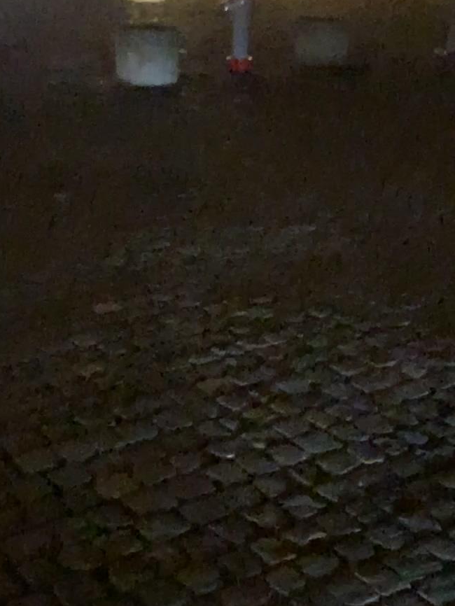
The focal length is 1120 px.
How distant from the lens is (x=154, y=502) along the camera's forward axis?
2.55 m

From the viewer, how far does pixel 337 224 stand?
14.9ft

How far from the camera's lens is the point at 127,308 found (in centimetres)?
363

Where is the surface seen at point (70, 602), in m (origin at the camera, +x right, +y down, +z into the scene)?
(-0.30, 0.58, 2.20)

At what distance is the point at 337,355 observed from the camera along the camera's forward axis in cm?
331

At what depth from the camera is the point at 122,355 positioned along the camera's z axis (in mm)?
3283

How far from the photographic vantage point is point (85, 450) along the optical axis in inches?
109

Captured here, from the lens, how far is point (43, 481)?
262 cm

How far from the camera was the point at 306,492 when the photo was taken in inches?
102

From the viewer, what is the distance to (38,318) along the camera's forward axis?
139 inches
